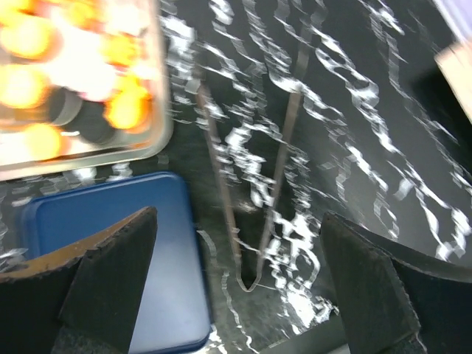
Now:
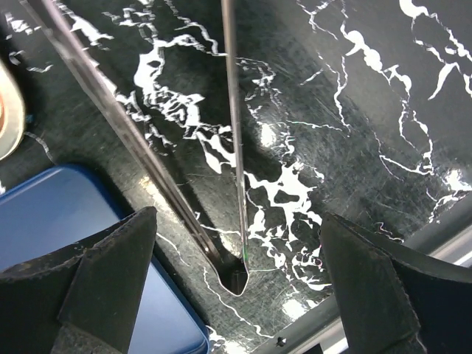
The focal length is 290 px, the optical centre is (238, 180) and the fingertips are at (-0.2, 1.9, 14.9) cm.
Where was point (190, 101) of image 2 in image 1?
[257, 160]
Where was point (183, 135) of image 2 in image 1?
[246, 178]
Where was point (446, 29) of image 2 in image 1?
[405, 159]
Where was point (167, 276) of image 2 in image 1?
[199, 270]
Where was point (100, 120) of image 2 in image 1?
[202, 155]
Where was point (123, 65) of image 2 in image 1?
[226, 131]
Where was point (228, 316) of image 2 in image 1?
[230, 320]
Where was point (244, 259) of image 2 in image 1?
[256, 273]
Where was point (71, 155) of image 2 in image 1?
[175, 169]
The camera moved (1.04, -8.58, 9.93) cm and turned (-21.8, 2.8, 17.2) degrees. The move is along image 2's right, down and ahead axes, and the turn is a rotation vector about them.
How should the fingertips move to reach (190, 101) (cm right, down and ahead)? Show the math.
Same point in image 1: (257, 160)
Lens distortion: small
With the camera's turn undone = (257, 160) rotated by (21.8, -2.8, -17.2) degrees = (219, 39)
Parallax in y = 39 - 101 = -62 px
Pixels from centre = 39 - 180 = -141 px
Depth = (focal length * move down - pixels from centre * move ahead) / parallax = (290 * (-8.58) - (-141) * 9.93) / (-62) = (-2488.2 - (-1400.13)) / (-62) = -1088.07 / (-62) = 17.5 cm
Right of the camera = (x - centre x) * depth / focal length = (190 - 238) * 17.5 / 290 = -2.9 cm
Down from the camera = (y - centre y) * depth / focal length = (101 - 180) * 17.5 / 290 = -4.8 cm
Offset = (right, down, depth) - fingertips = (-2.9, -4.8, 17.5) - (-0.2, 1.9, 14.9) = (-2.7, -6.7, 2.6) cm
Would closing now pinch that exact spot? no
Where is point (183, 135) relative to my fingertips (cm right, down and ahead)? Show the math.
Same point in image 1: (246, 178)
Lens distortion: small
With the camera's turn undone = (246, 178) rotated by (21.8, -2.8, -17.2) degrees = (213, 63)
Parallax in y = 63 - 135 = -72 px
Pixels from centre = 63 - 180 = -117 px
Depth = (focal length * move down - pixels from centre * move ahead) / parallax = (290 * (-8.58) - (-117) * 9.93) / (-72) = (-2488.2 - (-1161.81)) / (-72) = -1326.39 / (-72) = 18.4 cm
Right of the camera = (x - centre x) * depth / focal length = (183 - 238) * 18.4 / 290 = -3.5 cm
Down from the camera = (y - centre y) * depth / focal length = (135 - 180) * 18.4 / 290 = -2.9 cm
Offset = (right, down, depth) - fingertips = (-3.5, -2.9, 18.4) - (-0.2, 1.9, 14.9) = (-3.3, -4.8, 3.5) cm
Would closing now pinch that exact spot? no
